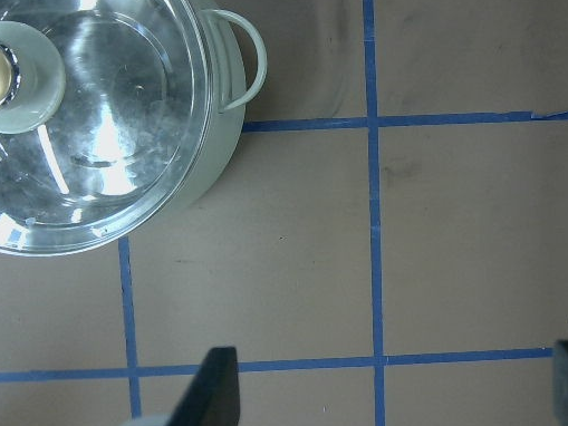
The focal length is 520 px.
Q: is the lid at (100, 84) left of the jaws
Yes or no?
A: yes
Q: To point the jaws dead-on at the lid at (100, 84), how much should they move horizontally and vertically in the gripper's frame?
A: In the gripper frame, pointing the fingers straight at the lid at (100, 84) calls for a shift of 196 mm to the left and 95 mm up.
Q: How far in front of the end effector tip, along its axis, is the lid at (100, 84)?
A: For the fingertips to be even with the lid at (100, 84), the arm must advance 225 mm.
